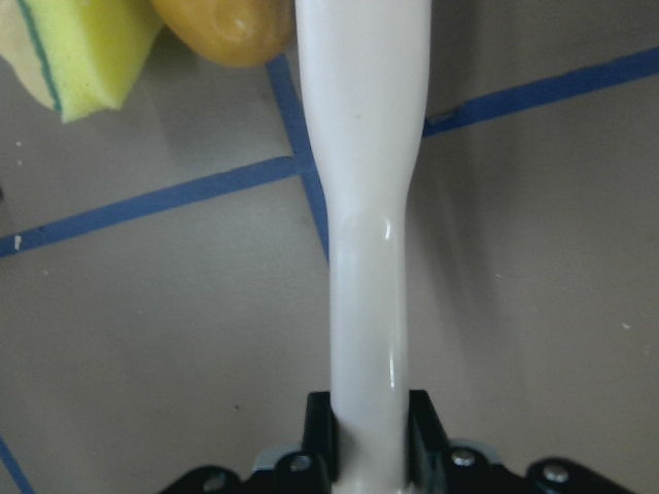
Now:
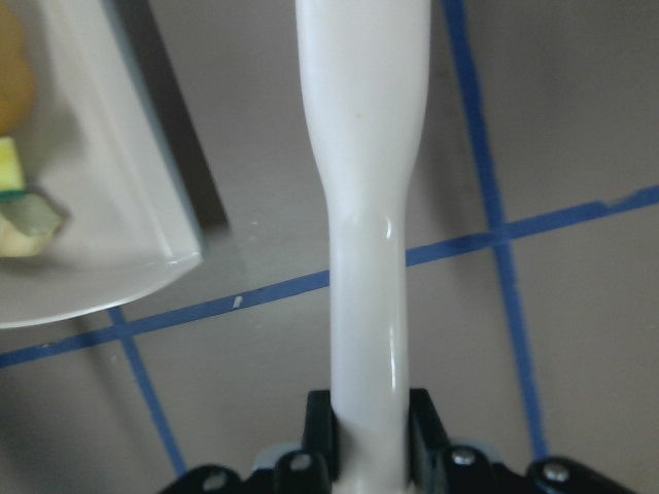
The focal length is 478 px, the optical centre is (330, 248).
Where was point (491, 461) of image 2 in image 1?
on the gripper
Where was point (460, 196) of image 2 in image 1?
[258, 106]
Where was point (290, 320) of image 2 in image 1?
[81, 265]
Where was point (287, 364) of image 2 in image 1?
[87, 318]
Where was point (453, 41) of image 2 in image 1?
out of view
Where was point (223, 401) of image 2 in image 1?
[24, 361]
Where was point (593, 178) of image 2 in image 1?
hidden
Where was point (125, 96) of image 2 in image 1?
out of view
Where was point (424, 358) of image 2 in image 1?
[240, 310]
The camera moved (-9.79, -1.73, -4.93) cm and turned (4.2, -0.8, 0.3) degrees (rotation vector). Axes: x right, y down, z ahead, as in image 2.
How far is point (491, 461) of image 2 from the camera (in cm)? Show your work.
Match in image 1: it moves with the camera, so can't triangulate
Depth ≈ 11.2 cm
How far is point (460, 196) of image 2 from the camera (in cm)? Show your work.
Match in image 1: (258, 106)
Lens distortion: small
With the camera's turn undone = (258, 106) rotated by (-4.2, 0.8, -0.3) degrees = (265, 144)
Shift in x = 265 − 460 = -195 px
Pixels from centre = 265 − 330 = -65 px
Depth = (focal length × move right − pixels from centre × move ahead) / shift = (478 × (-9.79) − (-65) × (-4.93)) / (-195) = (-4679.62 − 320.45) / (-195) = -5000.07 / (-195) = 25.6 cm
